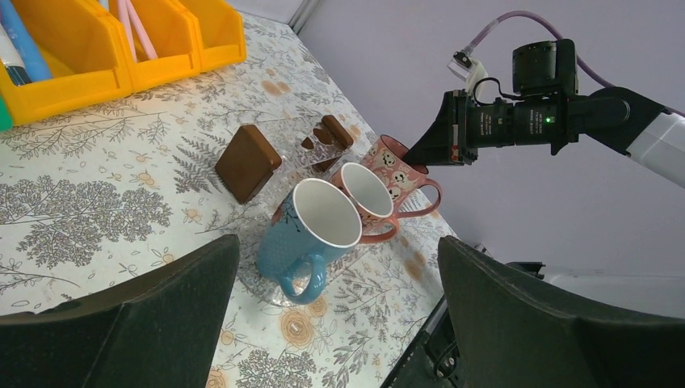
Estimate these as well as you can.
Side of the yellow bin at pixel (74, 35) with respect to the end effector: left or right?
left
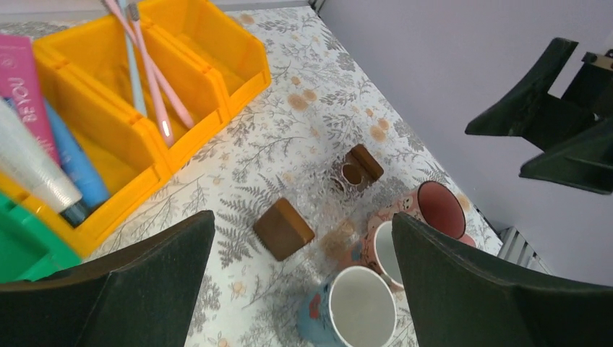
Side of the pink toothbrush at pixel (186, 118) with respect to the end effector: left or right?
left
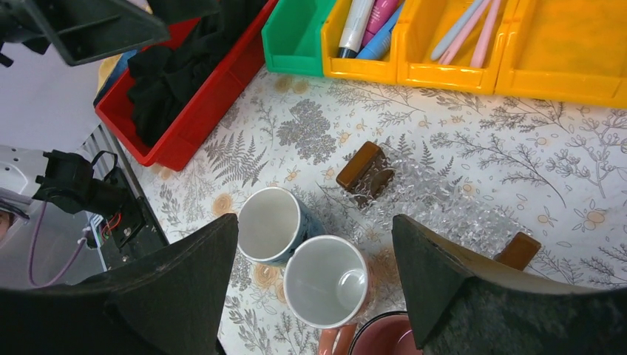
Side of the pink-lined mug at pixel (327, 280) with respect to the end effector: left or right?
right
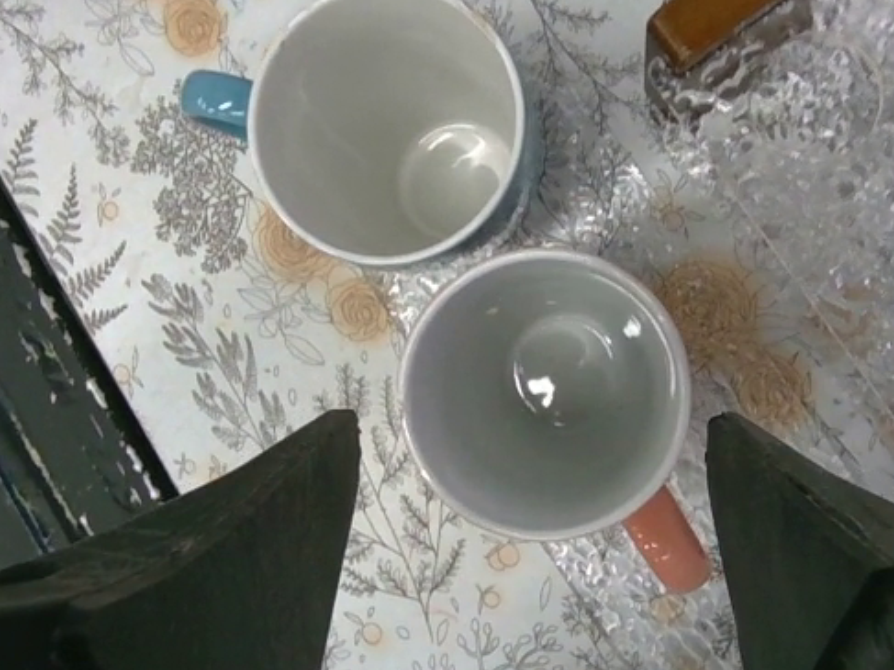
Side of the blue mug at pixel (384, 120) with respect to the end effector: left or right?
left
